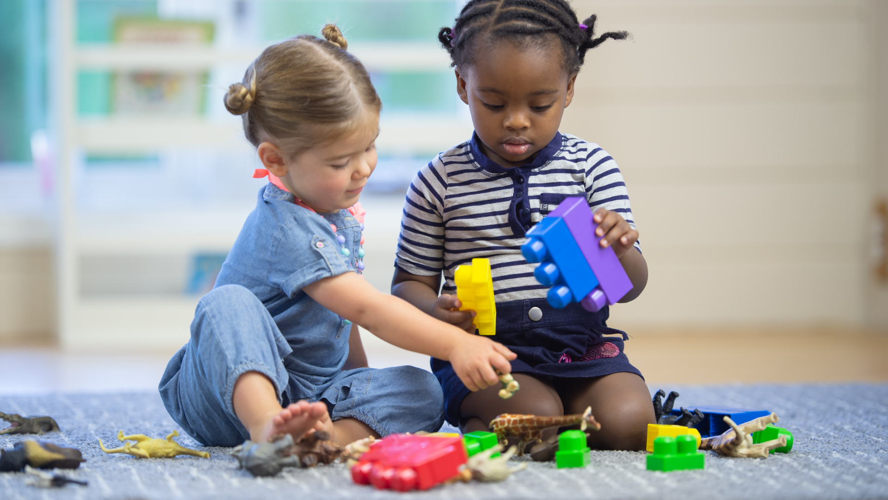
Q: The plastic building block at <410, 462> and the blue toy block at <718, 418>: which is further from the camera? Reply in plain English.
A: Looks like the blue toy block.
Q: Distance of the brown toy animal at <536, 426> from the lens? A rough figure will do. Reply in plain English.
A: Depth: 5 feet.
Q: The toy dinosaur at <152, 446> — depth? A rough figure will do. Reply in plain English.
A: 5 feet or so.
